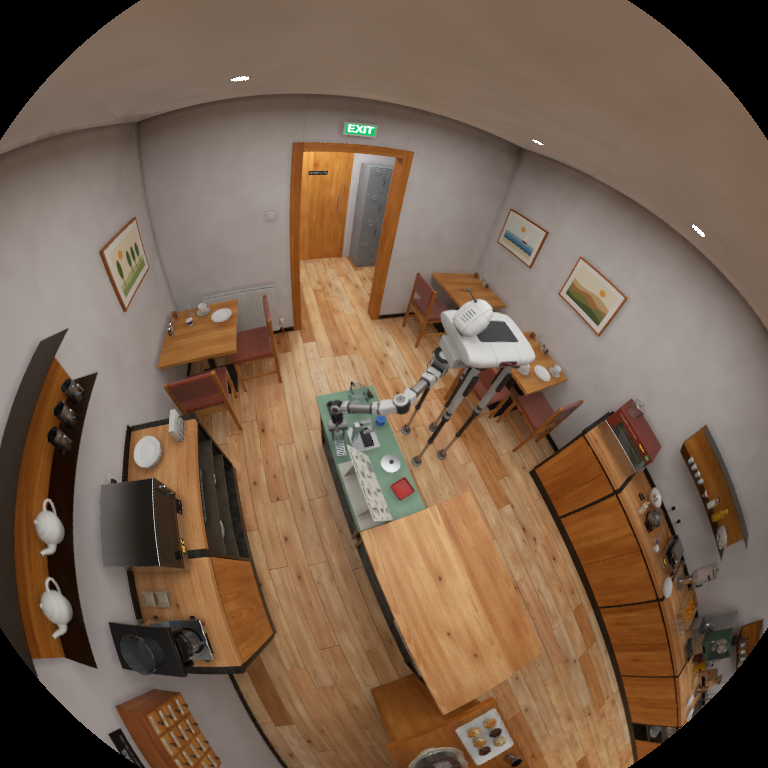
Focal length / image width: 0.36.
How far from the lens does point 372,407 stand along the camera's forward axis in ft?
4.753

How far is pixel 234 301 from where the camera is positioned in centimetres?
233.9

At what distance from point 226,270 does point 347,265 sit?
8.402 feet

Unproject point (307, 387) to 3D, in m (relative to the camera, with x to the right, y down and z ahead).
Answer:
(-0.798, 0.036, 2.785)

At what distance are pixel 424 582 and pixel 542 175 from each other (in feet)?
12.290

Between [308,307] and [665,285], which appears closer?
[665,285]

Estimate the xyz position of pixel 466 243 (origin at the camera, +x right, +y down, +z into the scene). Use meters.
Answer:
(1.055, -1.797, 3.083)

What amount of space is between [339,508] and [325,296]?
2910 mm

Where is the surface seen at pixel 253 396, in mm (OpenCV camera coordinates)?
(-1339, 128, 2596)

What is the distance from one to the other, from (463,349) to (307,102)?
7.612ft

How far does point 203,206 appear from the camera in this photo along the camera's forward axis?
66.13 inches

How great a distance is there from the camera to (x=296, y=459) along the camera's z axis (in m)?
2.292

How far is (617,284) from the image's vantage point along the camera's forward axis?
1.730 metres

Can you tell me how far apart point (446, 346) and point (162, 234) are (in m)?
2.654

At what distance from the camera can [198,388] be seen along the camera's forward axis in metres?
1.710

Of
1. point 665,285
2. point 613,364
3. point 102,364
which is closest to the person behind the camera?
point 102,364

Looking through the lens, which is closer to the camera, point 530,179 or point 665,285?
point 665,285

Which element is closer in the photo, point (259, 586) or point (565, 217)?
point (259, 586)

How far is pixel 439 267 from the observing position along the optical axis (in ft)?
10.767

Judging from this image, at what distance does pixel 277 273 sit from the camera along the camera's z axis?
2570 millimetres

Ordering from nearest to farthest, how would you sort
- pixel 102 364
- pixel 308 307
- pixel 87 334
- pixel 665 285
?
pixel 87 334 < pixel 102 364 < pixel 665 285 < pixel 308 307

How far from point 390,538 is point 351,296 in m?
3.387

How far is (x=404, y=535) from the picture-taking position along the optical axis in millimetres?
1317
